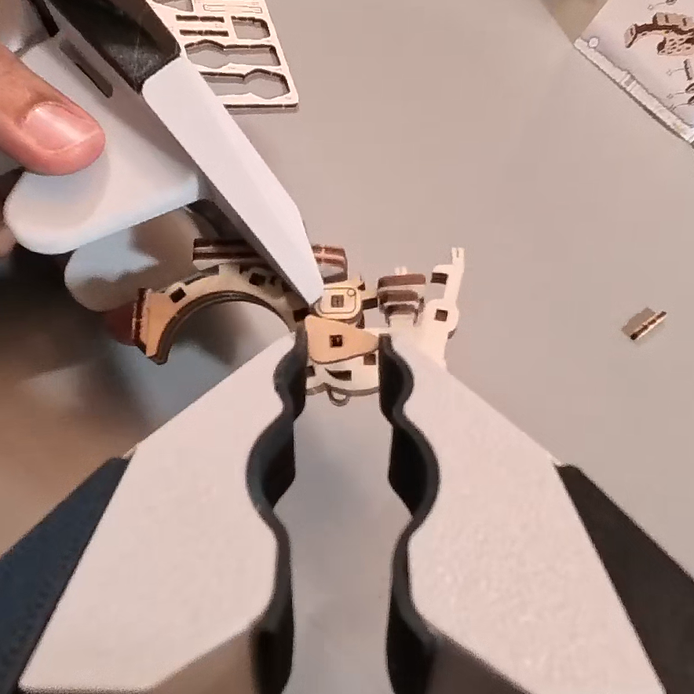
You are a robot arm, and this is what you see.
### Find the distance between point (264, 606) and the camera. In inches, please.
About 2.7 inches

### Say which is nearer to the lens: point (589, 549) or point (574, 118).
Point (589, 549)

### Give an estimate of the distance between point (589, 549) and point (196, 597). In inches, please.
About 1.9 inches

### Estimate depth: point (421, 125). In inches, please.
About 11.9 inches

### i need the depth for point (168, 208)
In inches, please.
About 6.3 inches

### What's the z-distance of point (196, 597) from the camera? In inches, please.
About 2.8 inches

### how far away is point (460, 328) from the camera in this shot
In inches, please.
About 9.7 inches

